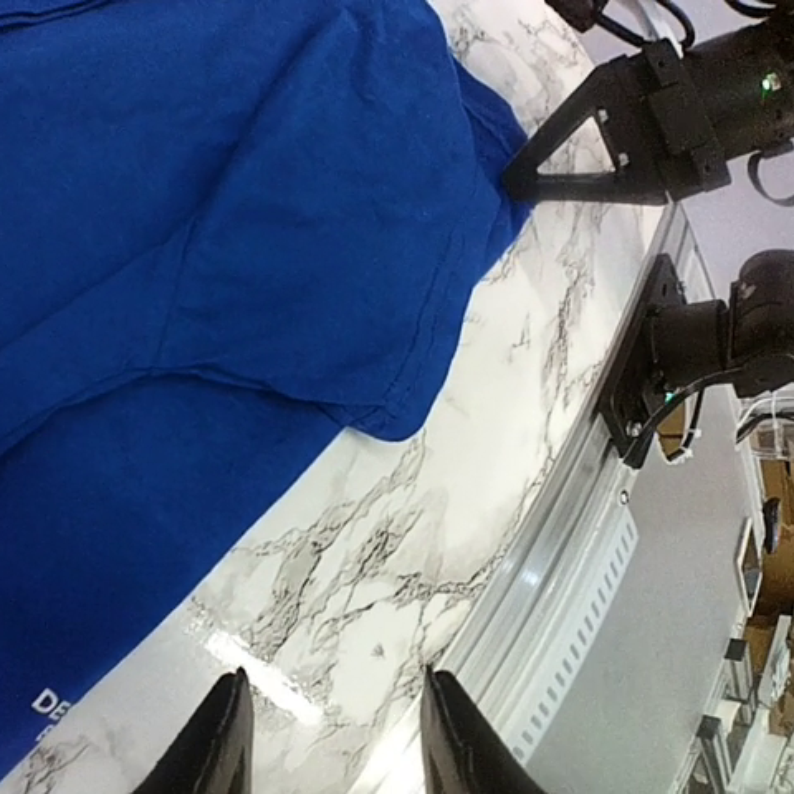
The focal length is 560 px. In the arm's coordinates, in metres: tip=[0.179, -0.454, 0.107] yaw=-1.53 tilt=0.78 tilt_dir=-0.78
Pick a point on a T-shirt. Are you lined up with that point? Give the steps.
T-shirt: at (128, 248)
Where the gripper would land if it went straight down: (176, 597)
Error right in the picture ≈ -0.016 m
Error up in the picture ≈ 0.109 m
Picture right, in the arm's axes = (cos(yaw), sin(yaw)) = (cos(-1.53), sin(-1.53)) = (0.041, -0.999)
Picture up, in the arm's axes = (-sin(yaw), cos(yaw)) = (0.999, 0.041)
Move = error right × picture right + error up × picture up = -0.016 × (0.041, -0.999) + 0.109 × (0.999, 0.041) = (0.108, 0.020) m
Goal = tip + move = (0.179, -0.454) + (0.108, 0.020) = (0.287, -0.434) m
Length of the move = √(0.108² + 0.020²) = 0.110 m
Lined up (within 0.02 m)? 0.110 ≥ 0.02, so no
